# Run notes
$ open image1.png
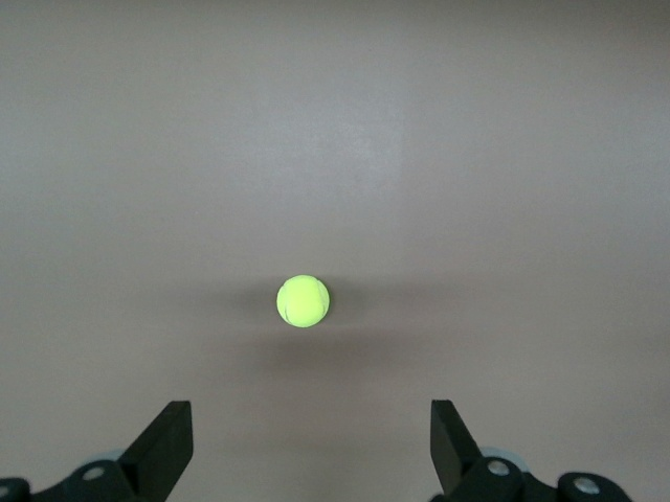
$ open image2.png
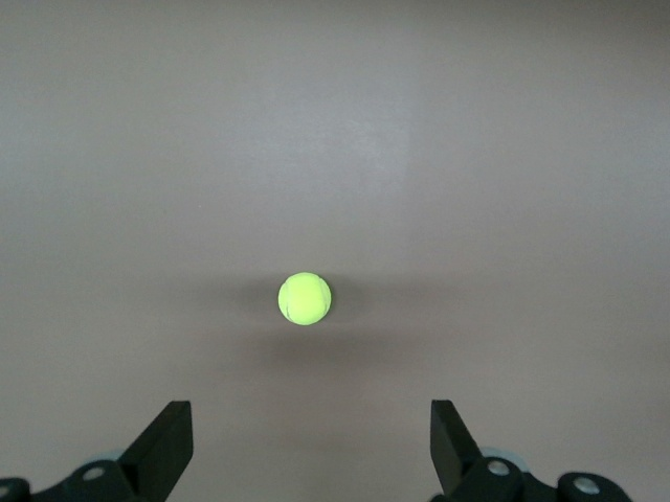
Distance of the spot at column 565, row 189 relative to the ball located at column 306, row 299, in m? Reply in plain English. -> Approximately 0.356 metres.
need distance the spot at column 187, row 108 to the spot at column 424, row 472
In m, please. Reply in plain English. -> approx 0.575 metres
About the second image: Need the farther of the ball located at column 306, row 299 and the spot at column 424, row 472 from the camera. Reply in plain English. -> The farther one is the spot at column 424, row 472.
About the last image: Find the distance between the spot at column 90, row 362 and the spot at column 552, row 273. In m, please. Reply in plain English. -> They're about 0.617 metres apart.
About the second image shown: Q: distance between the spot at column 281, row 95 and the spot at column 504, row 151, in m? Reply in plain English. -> Around 0.283 metres, point to point.
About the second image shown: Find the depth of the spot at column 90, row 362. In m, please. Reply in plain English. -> Close to 0.530 metres.
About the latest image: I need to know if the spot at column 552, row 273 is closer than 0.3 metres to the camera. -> no
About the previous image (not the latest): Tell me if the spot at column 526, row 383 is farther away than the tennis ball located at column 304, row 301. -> yes
